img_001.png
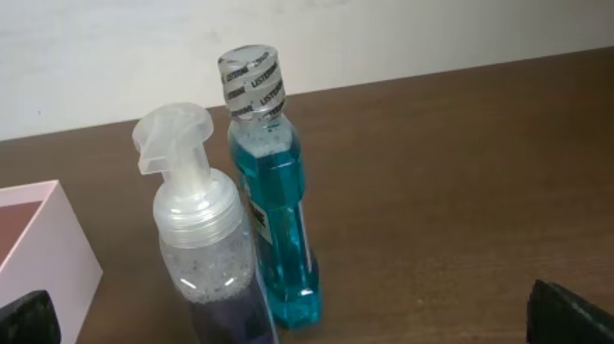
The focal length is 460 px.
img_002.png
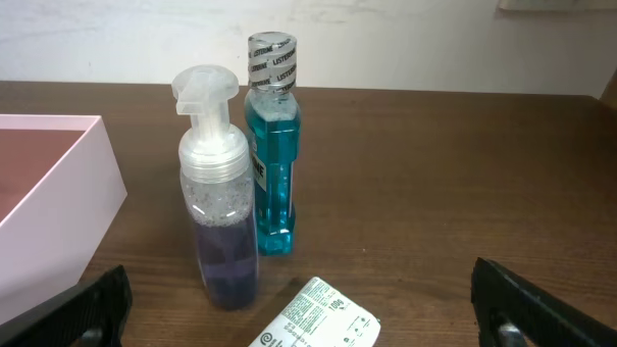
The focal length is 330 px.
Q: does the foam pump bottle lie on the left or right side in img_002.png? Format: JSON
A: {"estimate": "left"}
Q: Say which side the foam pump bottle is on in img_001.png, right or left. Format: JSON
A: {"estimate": "left"}
